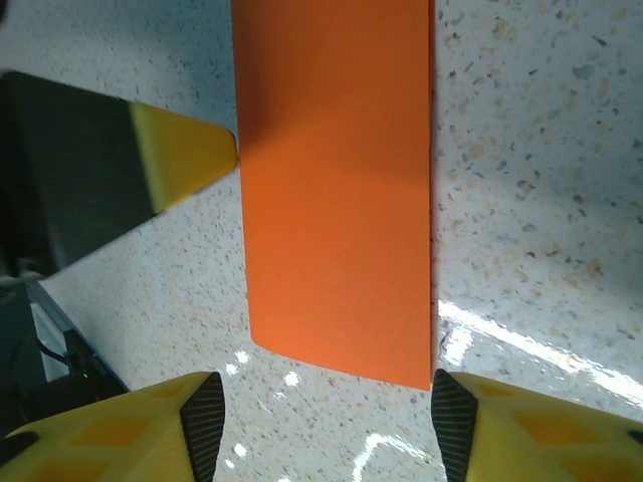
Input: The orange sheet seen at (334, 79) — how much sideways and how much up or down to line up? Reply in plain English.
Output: 2 mm right and 62 mm up, then it's aligned.
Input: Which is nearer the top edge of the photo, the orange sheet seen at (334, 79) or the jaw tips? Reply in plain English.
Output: The orange sheet seen at (334, 79) is closer to the top edge than the jaw tips.
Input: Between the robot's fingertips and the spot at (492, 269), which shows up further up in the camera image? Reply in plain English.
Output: In the camera image, the spot at (492, 269) appears further up.
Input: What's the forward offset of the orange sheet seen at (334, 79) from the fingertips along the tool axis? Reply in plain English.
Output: Roughly 96 mm ahead of the tips.
